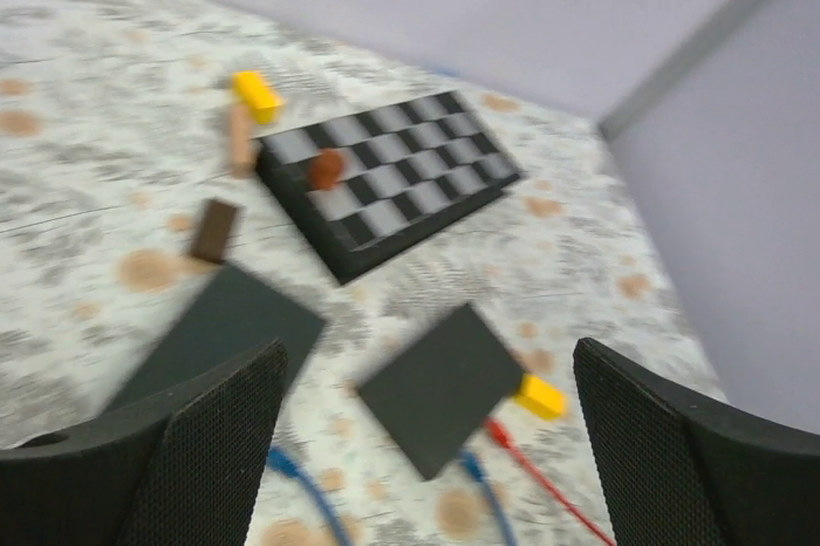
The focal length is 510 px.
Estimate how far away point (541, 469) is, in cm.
49.8
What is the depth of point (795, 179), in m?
0.716
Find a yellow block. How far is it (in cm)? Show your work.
Pixel: (253, 91)
Edge pixels: (241, 72), (274, 119)
Size in pixels = sqrt((274 - 241)^2 + (119 - 72)^2) = 57 px
Real size ≈ 5.8 cm
Distance from the camera = focal length * real size / size in pixels = 510 * 5.8 / 57 = 51.9 cm
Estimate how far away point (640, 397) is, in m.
0.102
